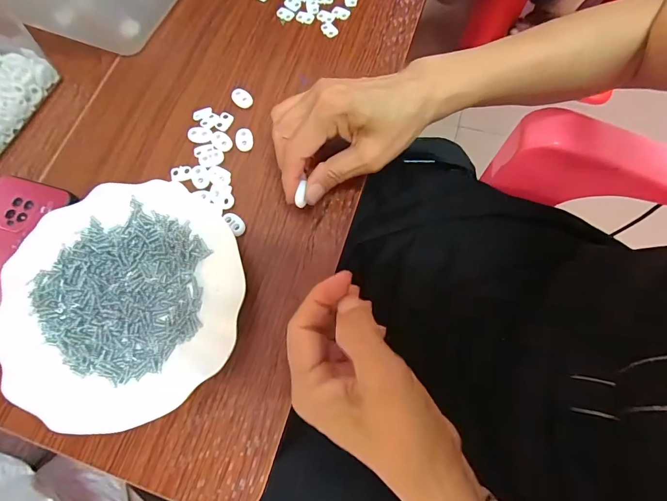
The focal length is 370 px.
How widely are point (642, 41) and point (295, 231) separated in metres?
0.309

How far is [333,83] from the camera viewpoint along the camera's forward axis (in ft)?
0.864

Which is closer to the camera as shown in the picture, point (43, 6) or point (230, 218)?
point (230, 218)

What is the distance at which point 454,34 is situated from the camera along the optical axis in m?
1.049

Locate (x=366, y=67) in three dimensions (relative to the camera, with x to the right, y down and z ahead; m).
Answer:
(0.033, -0.186, 0.378)

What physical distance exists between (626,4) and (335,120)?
0.264m

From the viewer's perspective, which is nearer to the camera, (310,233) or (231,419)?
(231,419)

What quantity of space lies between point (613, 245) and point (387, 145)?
290 mm

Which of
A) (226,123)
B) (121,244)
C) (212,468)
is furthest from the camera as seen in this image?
(226,123)

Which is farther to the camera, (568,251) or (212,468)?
(568,251)

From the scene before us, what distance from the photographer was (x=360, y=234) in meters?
0.472

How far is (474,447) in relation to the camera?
1.163 ft

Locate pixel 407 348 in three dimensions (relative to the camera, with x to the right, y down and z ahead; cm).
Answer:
(8.3, 10.9, 41.4)

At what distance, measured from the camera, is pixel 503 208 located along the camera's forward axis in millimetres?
442

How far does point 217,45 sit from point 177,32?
4.9 centimetres

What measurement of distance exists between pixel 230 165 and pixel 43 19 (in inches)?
10.93

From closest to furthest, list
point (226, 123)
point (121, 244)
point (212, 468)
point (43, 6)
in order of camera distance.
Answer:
1. point (212, 468)
2. point (121, 244)
3. point (226, 123)
4. point (43, 6)

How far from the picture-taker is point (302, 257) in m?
0.306

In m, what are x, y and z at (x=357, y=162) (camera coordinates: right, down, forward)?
(0.018, -0.066, 0.279)

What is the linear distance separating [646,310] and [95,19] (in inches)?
24.63

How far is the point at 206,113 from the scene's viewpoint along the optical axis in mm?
356

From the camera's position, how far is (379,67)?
37.8cm

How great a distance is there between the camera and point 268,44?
15.19 inches
